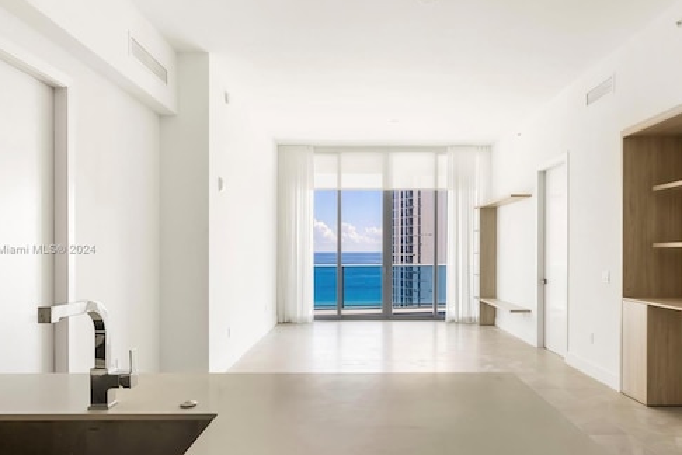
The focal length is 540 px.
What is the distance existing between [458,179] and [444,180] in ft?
0.86

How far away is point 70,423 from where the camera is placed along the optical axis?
1.31 m

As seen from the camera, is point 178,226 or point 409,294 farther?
point 409,294

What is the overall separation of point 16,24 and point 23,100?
1.31ft

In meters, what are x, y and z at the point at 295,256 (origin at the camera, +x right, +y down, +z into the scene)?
(-0.77, 0.50, 9.18)

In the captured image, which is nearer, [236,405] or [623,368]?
[236,405]

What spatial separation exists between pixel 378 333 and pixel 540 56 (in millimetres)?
4571

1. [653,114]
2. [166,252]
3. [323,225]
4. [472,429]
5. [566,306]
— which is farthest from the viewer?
[323,225]

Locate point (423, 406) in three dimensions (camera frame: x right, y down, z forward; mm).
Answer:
(216, 471, 1382)

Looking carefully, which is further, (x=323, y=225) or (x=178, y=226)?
(x=323, y=225)

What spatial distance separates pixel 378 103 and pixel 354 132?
1719mm

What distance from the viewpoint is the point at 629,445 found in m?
3.27

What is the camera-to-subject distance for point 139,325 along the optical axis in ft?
14.8

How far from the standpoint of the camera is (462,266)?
29.7 ft

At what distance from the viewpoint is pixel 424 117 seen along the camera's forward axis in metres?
7.40

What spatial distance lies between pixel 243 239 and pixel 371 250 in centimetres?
401

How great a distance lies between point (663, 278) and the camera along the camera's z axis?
4.39 meters

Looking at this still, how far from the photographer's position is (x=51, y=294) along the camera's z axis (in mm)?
3357

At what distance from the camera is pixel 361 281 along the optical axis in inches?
674

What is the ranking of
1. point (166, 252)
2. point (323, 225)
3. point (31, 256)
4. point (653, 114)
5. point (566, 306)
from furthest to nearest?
point (323, 225) > point (566, 306) > point (166, 252) > point (653, 114) > point (31, 256)

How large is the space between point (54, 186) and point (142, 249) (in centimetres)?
125

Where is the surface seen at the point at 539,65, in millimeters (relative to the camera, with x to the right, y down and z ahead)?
(1965, -1597, 5282)

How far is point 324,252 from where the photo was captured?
10083 millimetres
